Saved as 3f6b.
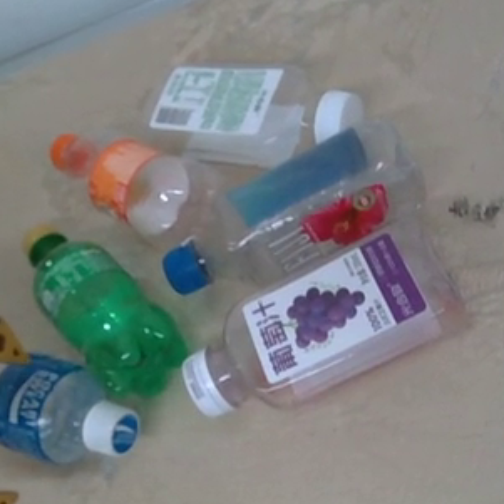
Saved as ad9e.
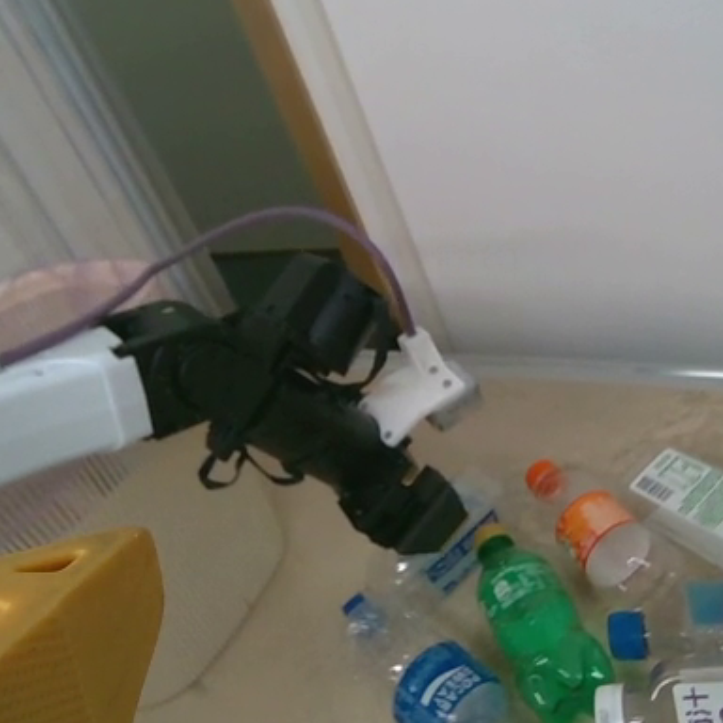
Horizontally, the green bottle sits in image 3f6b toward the left.
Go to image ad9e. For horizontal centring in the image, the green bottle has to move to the left.
